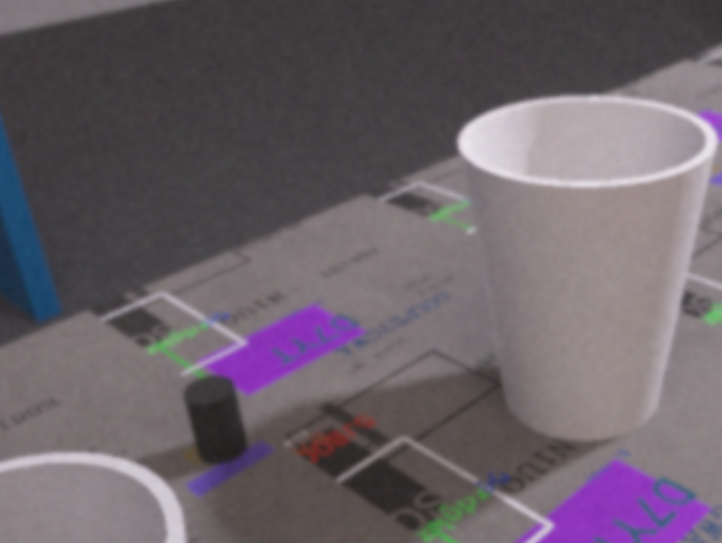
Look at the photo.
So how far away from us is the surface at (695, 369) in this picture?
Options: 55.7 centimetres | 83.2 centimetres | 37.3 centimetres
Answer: 37.3 centimetres
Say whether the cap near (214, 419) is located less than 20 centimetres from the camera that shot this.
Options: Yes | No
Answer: No
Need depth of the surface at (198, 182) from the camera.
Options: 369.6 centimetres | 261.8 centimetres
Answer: 261.8 centimetres
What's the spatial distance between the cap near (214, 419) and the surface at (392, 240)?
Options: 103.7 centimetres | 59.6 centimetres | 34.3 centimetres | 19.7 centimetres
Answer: 19.7 centimetres
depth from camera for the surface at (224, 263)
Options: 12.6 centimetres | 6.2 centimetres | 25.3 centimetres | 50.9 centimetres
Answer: 50.9 centimetres
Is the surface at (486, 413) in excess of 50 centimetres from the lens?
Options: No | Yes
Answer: No
